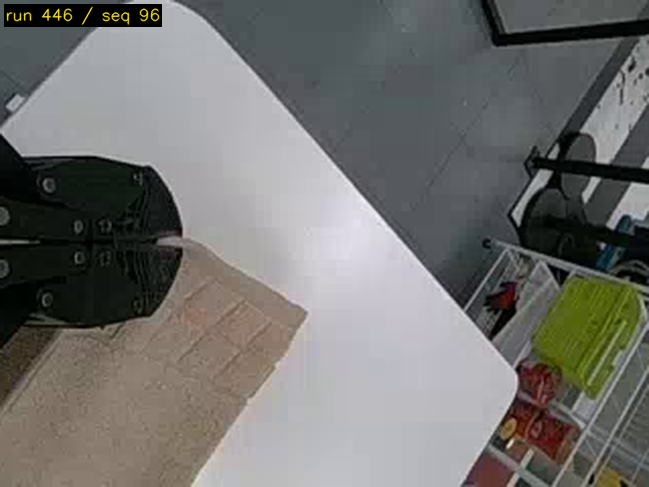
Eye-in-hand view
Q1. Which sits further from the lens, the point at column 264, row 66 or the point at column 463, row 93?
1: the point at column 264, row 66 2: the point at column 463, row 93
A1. 2

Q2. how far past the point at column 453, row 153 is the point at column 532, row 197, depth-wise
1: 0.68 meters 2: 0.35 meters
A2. 2

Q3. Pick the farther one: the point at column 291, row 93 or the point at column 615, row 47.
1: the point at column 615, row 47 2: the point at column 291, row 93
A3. 1

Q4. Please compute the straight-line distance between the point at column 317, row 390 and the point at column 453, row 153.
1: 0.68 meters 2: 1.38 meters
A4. 2

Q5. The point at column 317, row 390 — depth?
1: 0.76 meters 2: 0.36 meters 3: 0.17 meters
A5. 2

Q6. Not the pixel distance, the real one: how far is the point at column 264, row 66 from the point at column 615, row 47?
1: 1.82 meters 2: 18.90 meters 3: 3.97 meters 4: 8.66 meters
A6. 1

